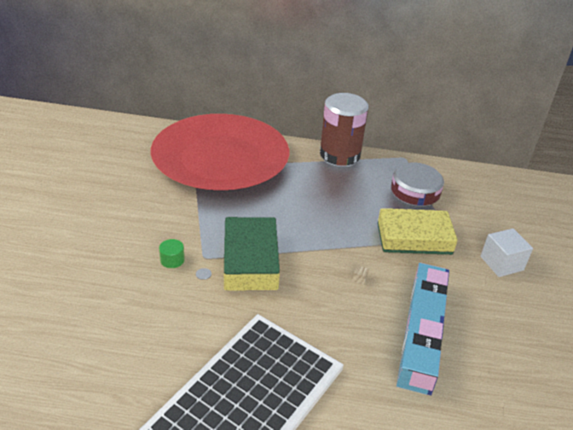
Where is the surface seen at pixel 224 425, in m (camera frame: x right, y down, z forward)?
(-0.066, 0.225, 0.653)

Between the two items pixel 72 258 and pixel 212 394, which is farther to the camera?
pixel 72 258

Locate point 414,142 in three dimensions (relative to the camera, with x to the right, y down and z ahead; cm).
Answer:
(31.2, -17.5, 146.2)

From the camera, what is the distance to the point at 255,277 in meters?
0.809

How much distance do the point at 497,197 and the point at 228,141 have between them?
0.484 meters

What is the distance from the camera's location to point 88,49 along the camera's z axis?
1448mm

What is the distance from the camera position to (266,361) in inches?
28.33

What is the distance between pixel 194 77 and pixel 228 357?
35.09 inches

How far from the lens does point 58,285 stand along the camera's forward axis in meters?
0.819

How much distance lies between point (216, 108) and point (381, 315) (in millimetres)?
844

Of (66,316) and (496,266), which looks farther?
(496,266)

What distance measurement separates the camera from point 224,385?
2.268 feet

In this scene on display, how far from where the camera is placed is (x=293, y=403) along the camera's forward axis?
67.8 centimetres

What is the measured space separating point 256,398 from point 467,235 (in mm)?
450

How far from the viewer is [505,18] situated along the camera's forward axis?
4.082ft

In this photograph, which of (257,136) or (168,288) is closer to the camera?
(168,288)

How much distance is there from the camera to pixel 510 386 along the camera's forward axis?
72.9 centimetres
